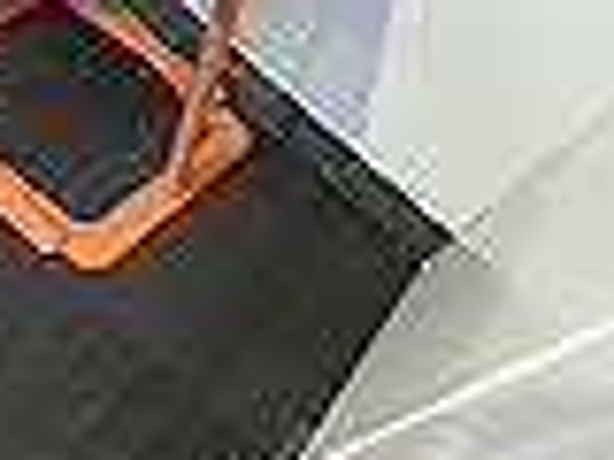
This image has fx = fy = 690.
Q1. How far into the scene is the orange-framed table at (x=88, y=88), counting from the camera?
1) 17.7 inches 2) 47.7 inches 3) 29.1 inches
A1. 2) 47.7 inches

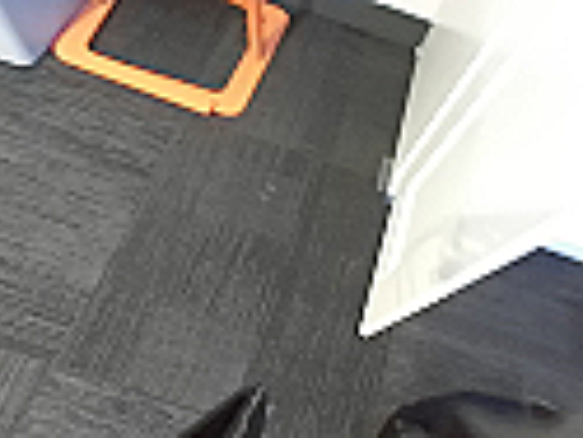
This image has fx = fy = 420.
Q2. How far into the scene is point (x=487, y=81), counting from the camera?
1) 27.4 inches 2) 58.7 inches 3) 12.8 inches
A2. 1) 27.4 inches

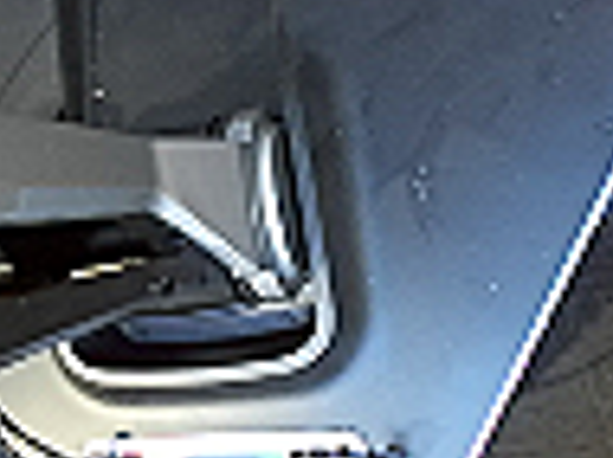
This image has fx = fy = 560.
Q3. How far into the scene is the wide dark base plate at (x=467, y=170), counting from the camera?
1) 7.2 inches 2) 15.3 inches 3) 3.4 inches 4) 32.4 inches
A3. 2) 15.3 inches

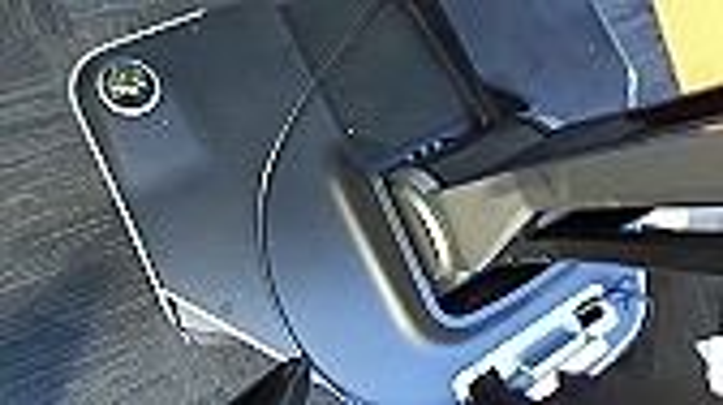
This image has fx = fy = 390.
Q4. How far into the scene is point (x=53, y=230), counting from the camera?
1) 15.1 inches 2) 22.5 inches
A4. 2) 22.5 inches

